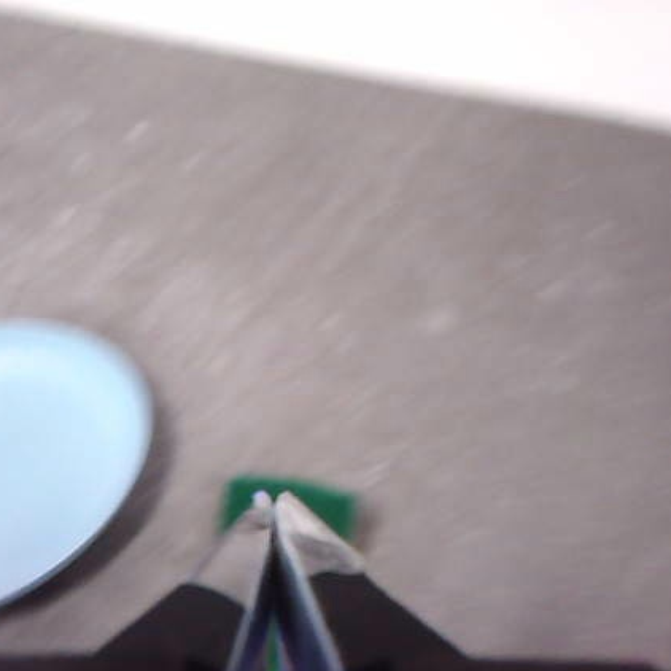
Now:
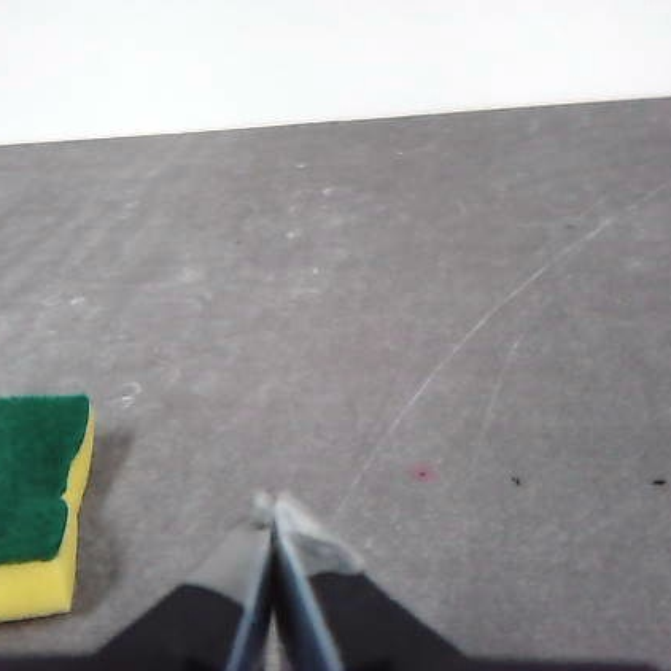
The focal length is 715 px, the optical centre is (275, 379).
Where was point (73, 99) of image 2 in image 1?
[350, 26]
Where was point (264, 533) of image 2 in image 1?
on the gripper
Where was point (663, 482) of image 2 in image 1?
out of view
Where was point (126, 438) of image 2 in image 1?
[373, 523]
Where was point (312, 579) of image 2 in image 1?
on the gripper
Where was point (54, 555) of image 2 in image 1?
out of view
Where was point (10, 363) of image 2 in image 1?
[271, 387]
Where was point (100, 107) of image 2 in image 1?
[376, 40]
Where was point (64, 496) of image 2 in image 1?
hidden
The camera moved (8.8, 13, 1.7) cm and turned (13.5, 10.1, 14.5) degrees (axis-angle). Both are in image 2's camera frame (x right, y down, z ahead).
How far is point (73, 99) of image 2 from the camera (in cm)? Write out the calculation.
Same point in image 1: (350, 26)
Lens distortion: small
Without the rotation = (350, 26) rotated by (-13.5, -10.1, -14.5) degrees = (160, 223)
Disparity in y = 223 - 99 = 124 px
Pixels from centre = 223 - 379 = -156 px
Depth = (focal length * move down - pixels from centre * move ahead) / disparity = (715 * 13 - (-156) * 1.7) / 124 = (9295 - (-265.2)) / 124 = 9560.2 / 124 = 77.1 cm
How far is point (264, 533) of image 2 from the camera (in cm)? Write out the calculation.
Same point in image 1: it moves with the camera, so can't triangulate
Estimated depth ≈ 11.3 cm
